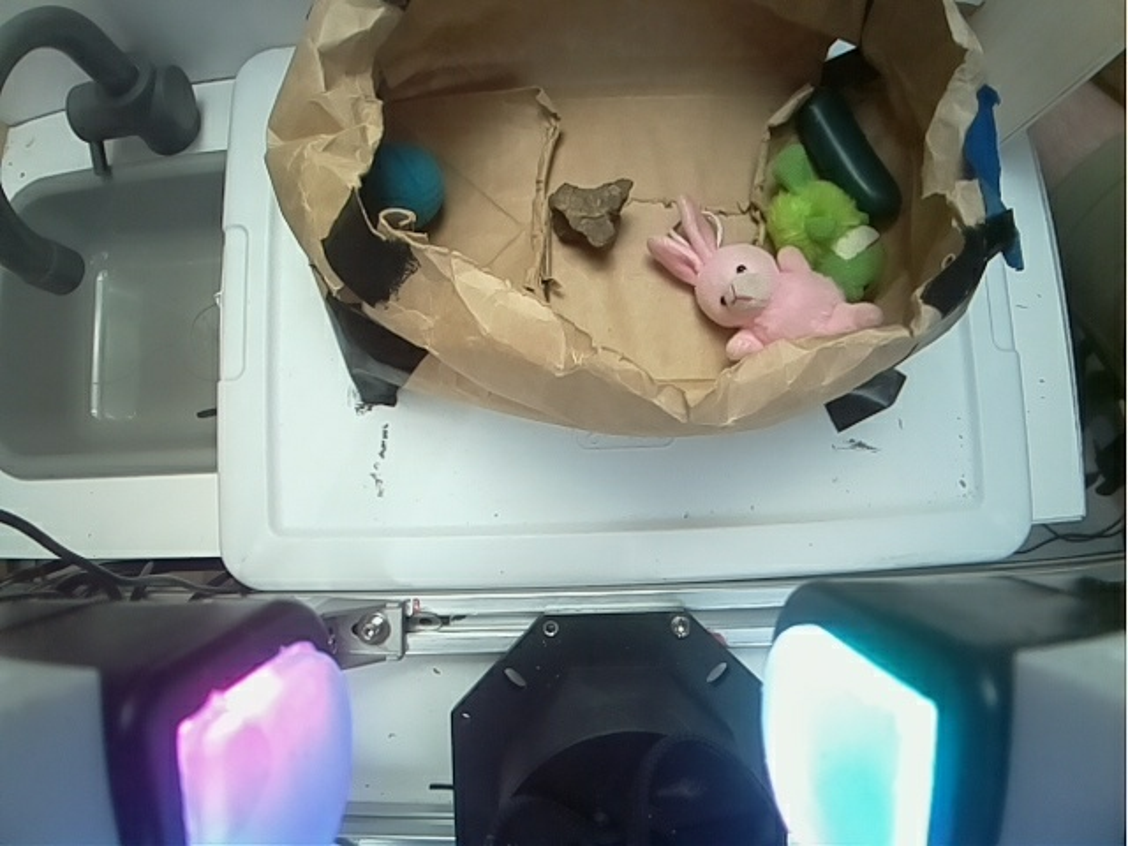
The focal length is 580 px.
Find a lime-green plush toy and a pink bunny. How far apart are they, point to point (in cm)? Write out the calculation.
Lime-green plush toy: pixel (813, 215), depth ≈ 25.7 cm
Pink bunny: pixel (753, 295), depth ≈ 24.7 cm
Offset across the image ≈ 5.1 cm
Depth offset = 25.7 - 24.7 = 1.0 cm
Straight-line distance = √(offset across the image² + depth offset²) = √(5.1² + 1.0²) = 5.2 cm
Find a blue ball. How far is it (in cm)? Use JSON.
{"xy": [406, 177], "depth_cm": 26.0}
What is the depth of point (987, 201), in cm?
16.5
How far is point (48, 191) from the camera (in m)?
0.337
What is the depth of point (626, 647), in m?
0.261
